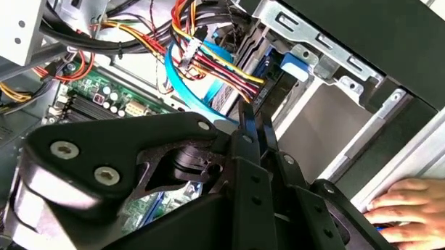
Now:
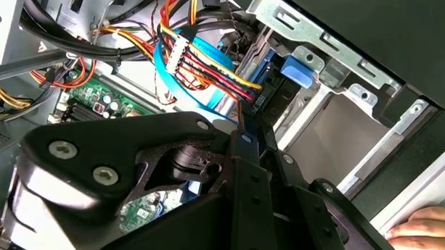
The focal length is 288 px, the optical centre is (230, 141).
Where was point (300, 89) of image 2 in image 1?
[297, 82]
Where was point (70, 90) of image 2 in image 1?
[69, 82]
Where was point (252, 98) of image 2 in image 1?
[256, 91]
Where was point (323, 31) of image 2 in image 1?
[318, 33]
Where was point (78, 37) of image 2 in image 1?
[78, 30]
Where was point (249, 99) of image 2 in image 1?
[253, 92]
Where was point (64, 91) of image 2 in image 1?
[63, 83]
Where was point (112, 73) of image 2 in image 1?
[110, 64]
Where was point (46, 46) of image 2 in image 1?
[48, 40]
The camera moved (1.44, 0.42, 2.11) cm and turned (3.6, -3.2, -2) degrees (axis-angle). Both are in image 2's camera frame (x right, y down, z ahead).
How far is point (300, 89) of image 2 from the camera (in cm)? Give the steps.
In image 1: (297, 82)
Lens distortion: small
Corrected for the turn = (297, 82) rotated by (-3.6, 3.2, 2) degrees = (315, 103)
Shift in x = 315 - 300 = 15 px
Pixels from centre = 315 - 230 = 85 px
Depth = (focal length × move right - pixels from centre × move ahead) / shift = (288 × 1.44 - 85 × 2.11) / 15 = (414.72 - 179.35) / 15 = 235.37 / 15 = 15.7 cm
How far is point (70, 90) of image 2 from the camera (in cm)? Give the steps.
In image 1: (69, 82)
Lens distortion: small
Corrected for the turn = (69, 82) rotated by (-3.6, 3.2, 2) degrees = (93, 97)
Shift in x = 93 - 70 = 23 px
Pixels from centre = 93 - 230 = -137 px
Depth = (focal length × move right - pixels from centre × move ahead) / shift = (288 × 1.44 - (-137) × 2.11) / 23 = (414.72 - (-289.07)) / 23 = 703.79 / 23 = 30.6 cm
